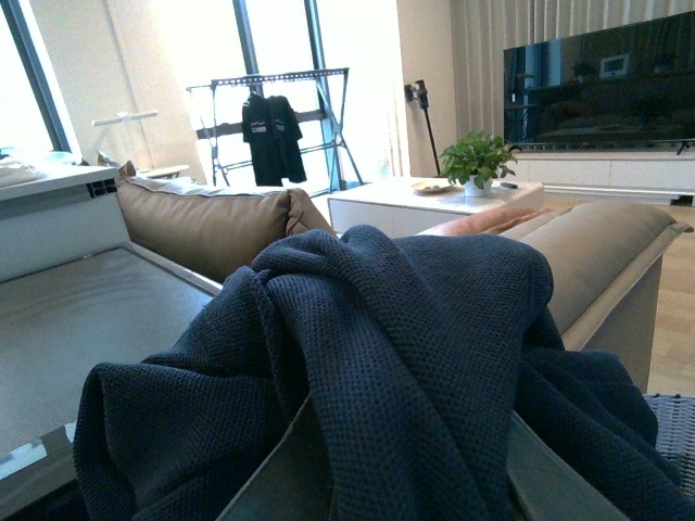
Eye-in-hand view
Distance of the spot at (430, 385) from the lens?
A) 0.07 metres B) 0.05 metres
A
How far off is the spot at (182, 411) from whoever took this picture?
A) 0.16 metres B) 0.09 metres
B
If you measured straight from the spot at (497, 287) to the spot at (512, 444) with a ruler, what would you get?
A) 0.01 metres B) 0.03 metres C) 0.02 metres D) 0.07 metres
B
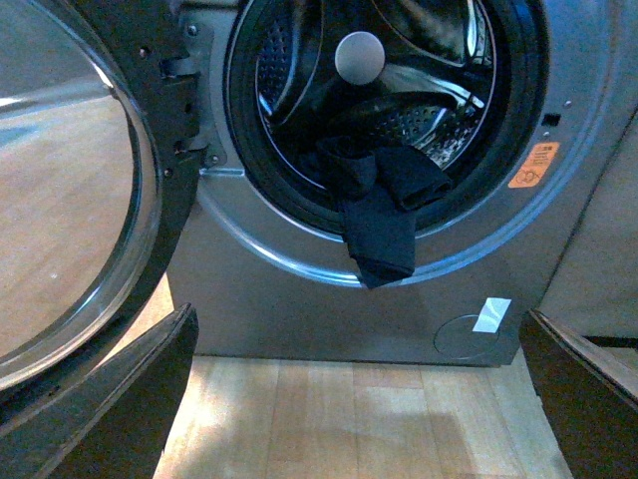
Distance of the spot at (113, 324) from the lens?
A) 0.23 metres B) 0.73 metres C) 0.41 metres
C
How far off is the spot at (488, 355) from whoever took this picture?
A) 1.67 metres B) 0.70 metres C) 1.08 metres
B
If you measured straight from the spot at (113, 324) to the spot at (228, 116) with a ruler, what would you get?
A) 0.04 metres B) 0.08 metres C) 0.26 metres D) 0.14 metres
C
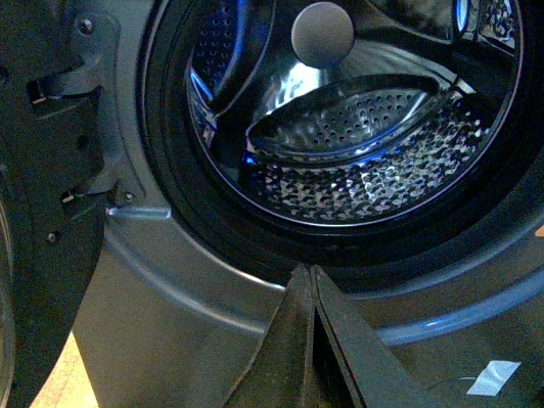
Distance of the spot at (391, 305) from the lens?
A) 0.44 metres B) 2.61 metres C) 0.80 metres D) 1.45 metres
A
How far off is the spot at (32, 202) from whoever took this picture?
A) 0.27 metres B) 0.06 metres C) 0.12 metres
A
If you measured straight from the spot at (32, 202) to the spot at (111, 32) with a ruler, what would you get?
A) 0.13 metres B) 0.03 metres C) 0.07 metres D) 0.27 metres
A
